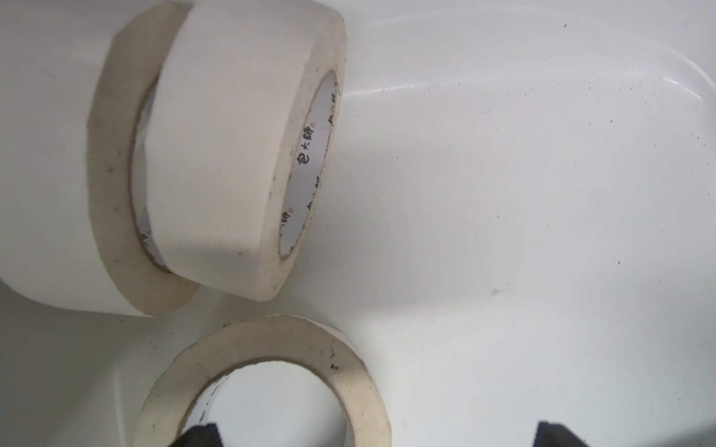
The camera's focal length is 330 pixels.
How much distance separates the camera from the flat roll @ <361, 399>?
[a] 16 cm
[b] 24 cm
[a] 16 cm
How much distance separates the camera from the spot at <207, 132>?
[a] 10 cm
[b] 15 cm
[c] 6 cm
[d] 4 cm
[a] 10 cm
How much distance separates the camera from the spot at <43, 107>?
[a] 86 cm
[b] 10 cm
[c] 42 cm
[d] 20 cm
[b] 10 cm
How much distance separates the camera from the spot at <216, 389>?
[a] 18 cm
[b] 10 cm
[a] 18 cm
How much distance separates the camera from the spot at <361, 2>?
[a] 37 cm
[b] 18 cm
[b] 18 cm
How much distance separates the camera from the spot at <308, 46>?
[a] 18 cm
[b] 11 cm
[b] 11 cm
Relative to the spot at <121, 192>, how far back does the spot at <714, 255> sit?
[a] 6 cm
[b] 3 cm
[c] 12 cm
[c] 12 cm
